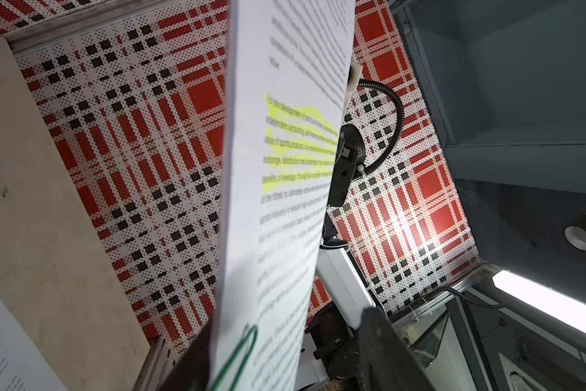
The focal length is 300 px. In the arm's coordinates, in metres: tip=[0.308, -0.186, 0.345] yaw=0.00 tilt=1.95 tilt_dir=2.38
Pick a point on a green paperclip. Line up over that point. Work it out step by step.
Green paperclip: pixel (232, 367)
Where the gripper would land: (265, 344)
Offset right in the image ≈ -0.001 m
Offset up in the image ≈ -0.018 m
Image right, in the arm's axes = (cos(yaw), sin(yaw)) = (cos(0.00), sin(0.00)) = (1.000, 0.000)
Image up, in the arm's axes = (-sin(yaw), cos(yaw)) = (0.000, 1.000)
Move = offset right × image right + offset up × image up = -0.001 × (1.000, 0.000) + (-0.018) × (0.000, 1.000) = (-0.001, -0.018) m
Goal = tip + move = (0.308, -0.186) + (-0.001, -0.018) = (0.307, -0.204) m
Length of the move = √((-0.001)² + (-0.018)²) = 0.018 m
Lined up before the move (within 0.02 m)? 0.018 < 0.02, so yes
